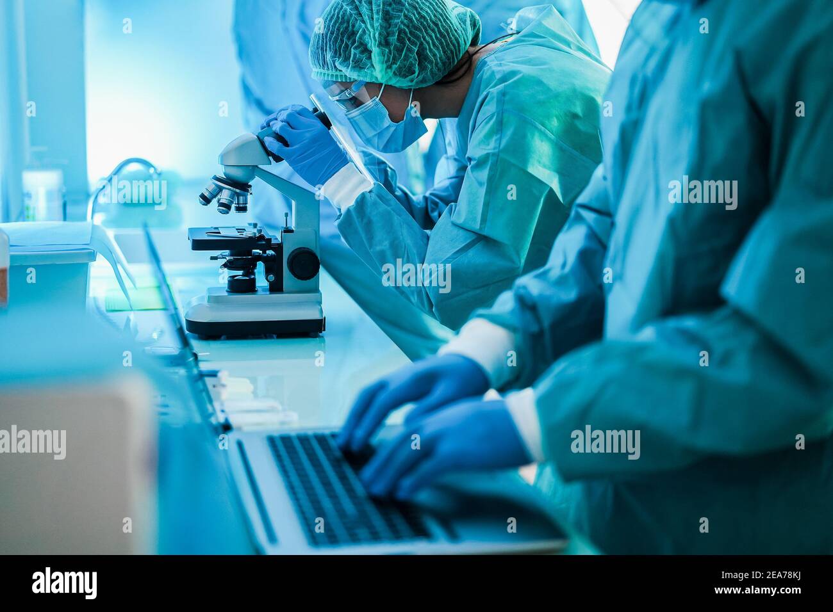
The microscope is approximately 0.6 ft in width.
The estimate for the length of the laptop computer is 1.3 ft.
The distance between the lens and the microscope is 6.5 ft.
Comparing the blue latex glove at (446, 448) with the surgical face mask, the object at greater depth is the surgical face mask.
